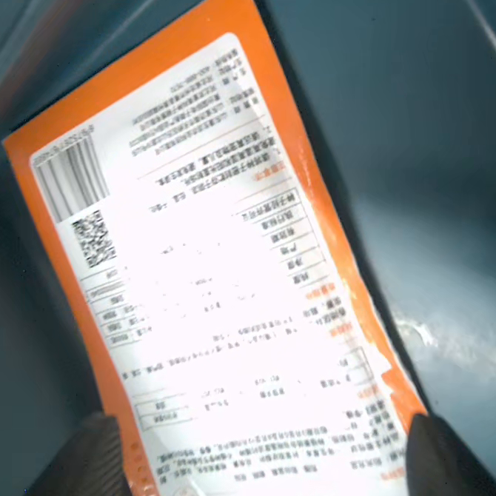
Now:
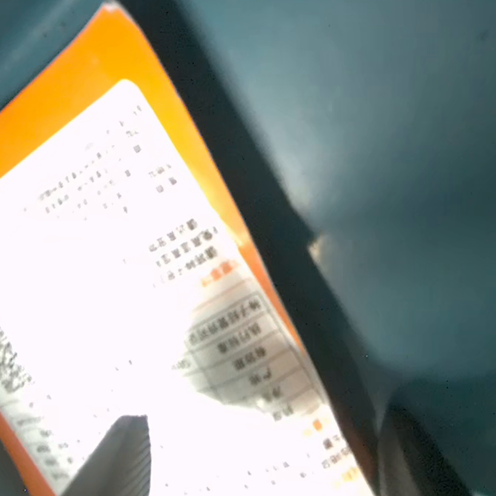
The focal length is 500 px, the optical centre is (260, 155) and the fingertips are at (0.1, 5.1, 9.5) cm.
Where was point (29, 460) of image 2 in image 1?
[94, 327]
